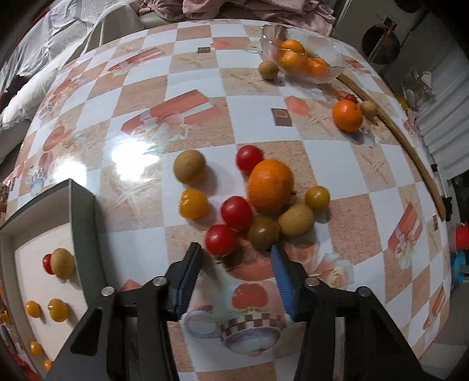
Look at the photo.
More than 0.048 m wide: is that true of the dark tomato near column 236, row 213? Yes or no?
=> No
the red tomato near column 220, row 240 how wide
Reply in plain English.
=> Best guess: 0.020 m.
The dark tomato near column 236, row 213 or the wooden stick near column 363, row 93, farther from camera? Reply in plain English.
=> That would be the wooden stick.
